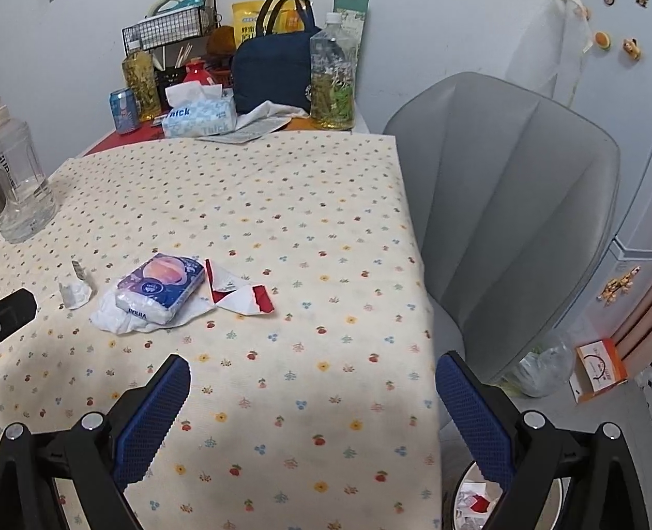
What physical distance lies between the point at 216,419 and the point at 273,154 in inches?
15.85

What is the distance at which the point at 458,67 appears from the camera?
81.6cm

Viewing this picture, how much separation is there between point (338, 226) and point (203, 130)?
0.367m

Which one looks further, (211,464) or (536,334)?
(536,334)

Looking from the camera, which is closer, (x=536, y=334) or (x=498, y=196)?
(x=536, y=334)

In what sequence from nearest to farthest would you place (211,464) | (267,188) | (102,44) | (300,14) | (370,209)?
(211,464), (370,209), (267,188), (300,14), (102,44)

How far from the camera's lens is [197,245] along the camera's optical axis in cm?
31.3

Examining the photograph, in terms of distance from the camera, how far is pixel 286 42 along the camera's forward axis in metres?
0.528

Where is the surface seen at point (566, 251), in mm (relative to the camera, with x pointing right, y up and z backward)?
(334, 18, -347)

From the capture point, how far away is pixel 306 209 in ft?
1.204

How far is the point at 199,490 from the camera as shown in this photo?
0.149m

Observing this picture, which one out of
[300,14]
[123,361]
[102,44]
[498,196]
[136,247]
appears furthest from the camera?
[102,44]

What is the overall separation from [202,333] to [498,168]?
535 millimetres

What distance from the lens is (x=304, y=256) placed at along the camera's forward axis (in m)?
0.307

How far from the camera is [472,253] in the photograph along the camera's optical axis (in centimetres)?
56.6

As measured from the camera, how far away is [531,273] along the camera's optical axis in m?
0.415

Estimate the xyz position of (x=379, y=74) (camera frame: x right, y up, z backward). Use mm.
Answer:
(172, 592, -856)

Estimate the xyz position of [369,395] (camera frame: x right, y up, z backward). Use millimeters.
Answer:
(31, -90, -206)

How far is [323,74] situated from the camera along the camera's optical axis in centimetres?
49.9

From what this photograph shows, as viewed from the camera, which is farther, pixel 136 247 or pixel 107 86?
pixel 107 86

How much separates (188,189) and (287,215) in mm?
158

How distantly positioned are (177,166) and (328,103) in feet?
0.963

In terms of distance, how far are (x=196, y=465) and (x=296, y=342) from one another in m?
0.118
